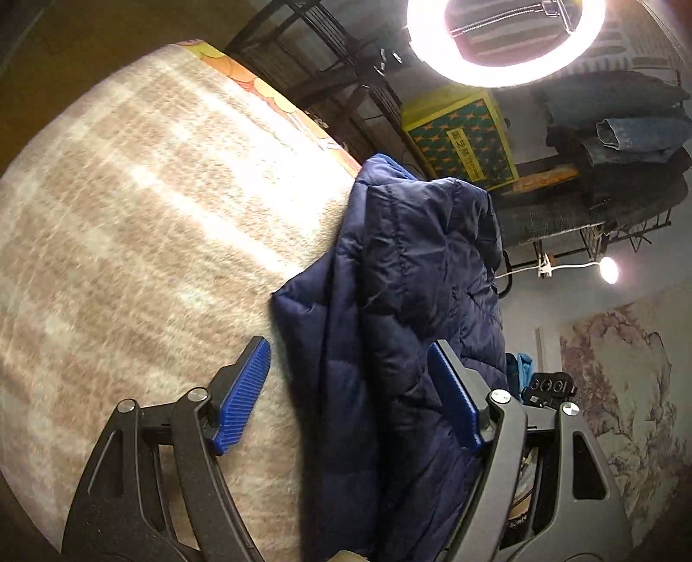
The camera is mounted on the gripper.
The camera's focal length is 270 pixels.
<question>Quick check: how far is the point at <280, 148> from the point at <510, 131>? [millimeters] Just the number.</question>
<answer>995</answer>
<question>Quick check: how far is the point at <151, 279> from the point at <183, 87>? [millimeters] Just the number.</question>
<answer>112</answer>
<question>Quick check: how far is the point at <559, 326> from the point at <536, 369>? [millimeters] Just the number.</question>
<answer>292</answer>
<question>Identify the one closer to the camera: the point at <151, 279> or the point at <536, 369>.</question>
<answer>point at <151, 279></answer>
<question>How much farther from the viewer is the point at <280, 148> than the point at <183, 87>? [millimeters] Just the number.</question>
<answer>49</answer>
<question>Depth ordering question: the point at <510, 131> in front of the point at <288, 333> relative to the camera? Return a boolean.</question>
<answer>false</answer>
